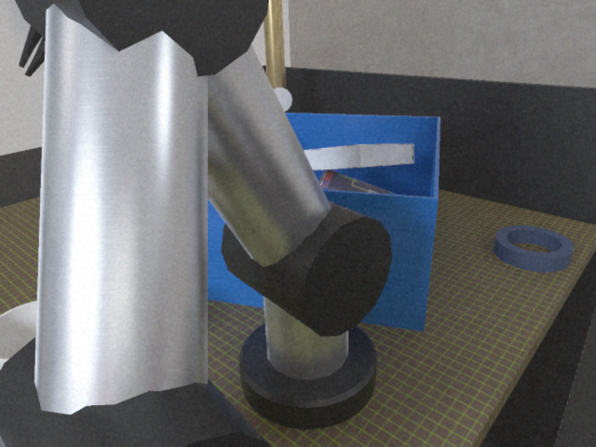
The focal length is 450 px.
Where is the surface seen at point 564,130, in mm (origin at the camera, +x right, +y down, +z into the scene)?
(527, -183, 898)

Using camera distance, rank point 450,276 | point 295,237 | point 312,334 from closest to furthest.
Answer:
point 295,237 < point 312,334 < point 450,276

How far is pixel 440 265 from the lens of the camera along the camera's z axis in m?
0.677

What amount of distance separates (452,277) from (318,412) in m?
0.325

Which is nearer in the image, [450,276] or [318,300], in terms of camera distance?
[318,300]

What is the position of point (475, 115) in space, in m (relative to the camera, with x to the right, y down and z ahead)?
(0.392, -0.239, 1.003)

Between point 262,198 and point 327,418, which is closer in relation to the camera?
point 262,198

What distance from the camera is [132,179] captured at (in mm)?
205

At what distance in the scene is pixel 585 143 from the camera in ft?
2.895

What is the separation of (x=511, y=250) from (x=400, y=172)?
0.275 m

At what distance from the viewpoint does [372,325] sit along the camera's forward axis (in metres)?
0.555

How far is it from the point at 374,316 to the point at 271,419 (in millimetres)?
188

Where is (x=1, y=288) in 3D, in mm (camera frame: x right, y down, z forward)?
(-429, 94, 658)

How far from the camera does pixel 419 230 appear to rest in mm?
489

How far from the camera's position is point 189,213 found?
8.76 inches

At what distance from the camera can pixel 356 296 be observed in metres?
0.391

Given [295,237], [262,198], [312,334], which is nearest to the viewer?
[262,198]

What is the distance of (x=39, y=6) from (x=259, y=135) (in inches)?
5.35

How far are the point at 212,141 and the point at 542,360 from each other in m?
1.103

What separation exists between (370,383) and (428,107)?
2.627 feet

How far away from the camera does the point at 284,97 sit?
1070 millimetres

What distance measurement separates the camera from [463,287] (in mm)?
624

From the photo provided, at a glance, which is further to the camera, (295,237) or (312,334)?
(312,334)
